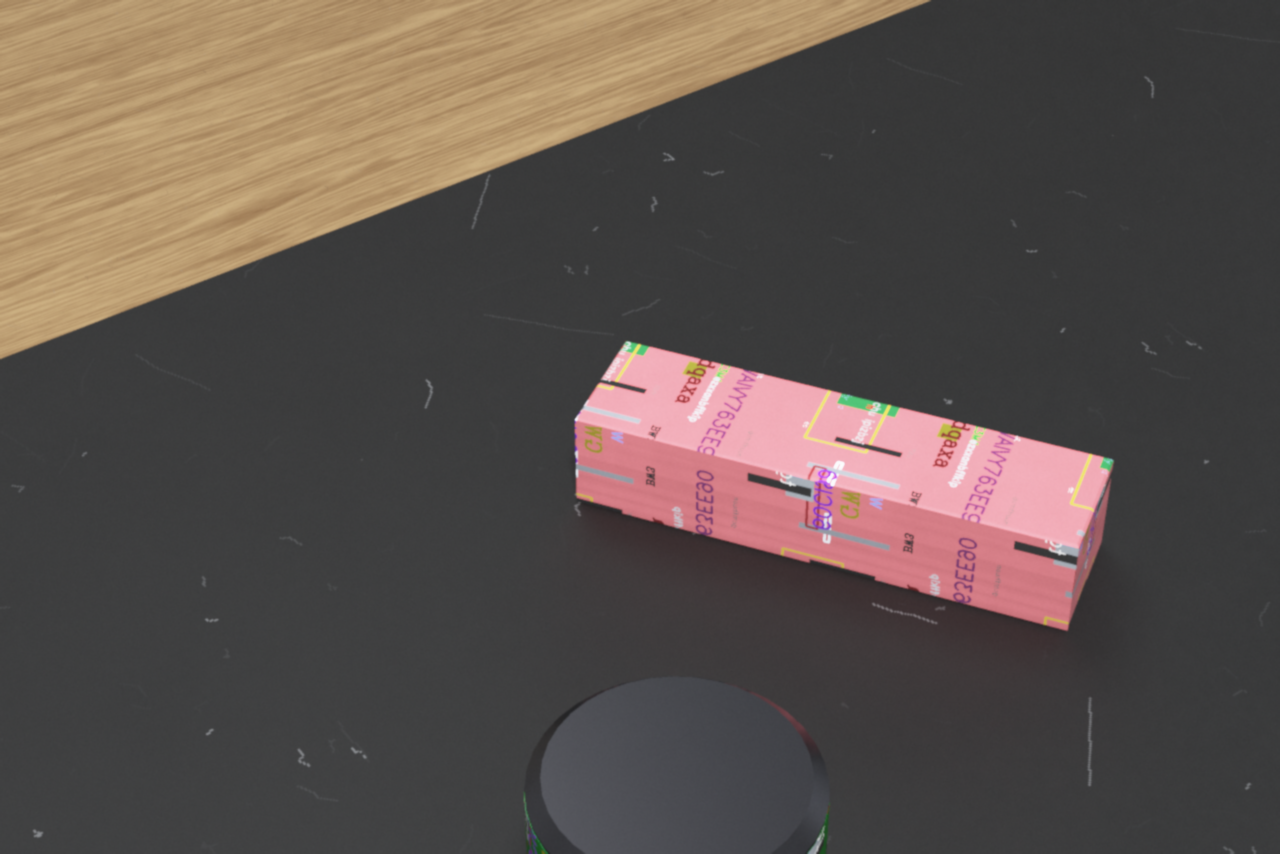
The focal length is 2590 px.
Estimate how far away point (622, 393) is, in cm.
85.1
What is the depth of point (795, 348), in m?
0.93
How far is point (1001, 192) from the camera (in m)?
1.00
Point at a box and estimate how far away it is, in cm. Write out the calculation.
Location: (844, 483)
Endpoints: (577, 416), (1098, 547)
Size in pixels = √((1098 − 577)² + (547 − 416)²) = 537 px
Actual size ≈ 17.2 cm
Depth = focal length × actual size ÷ size in pixels = 2590 × 17.2 ÷ 537 = 83.0 cm
